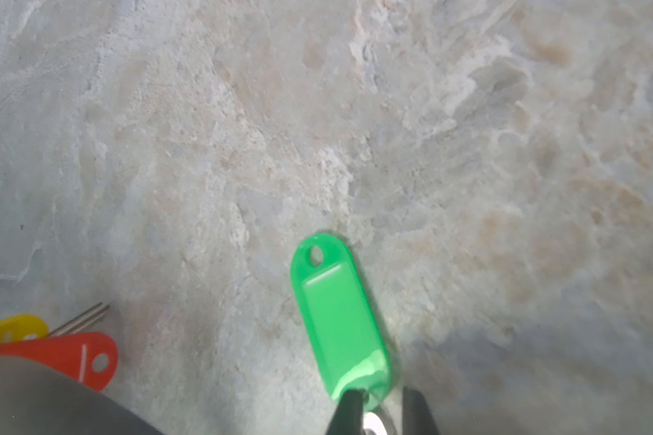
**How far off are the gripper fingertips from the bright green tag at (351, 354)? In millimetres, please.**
19

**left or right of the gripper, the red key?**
left

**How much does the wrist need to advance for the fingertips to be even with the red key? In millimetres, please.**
36

